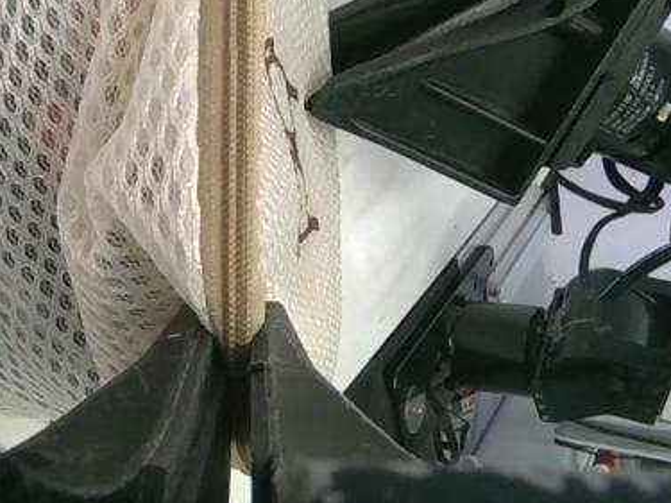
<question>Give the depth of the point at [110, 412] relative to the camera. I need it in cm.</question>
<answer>8.7</answer>
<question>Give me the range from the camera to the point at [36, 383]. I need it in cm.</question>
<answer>16.6</answer>
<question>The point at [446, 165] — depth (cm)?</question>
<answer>26.9</answer>
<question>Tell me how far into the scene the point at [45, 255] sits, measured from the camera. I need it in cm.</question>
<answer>14.6</answer>
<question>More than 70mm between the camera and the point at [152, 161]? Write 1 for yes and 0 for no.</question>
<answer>1</answer>
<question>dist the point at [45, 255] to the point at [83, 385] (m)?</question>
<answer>0.030</answer>
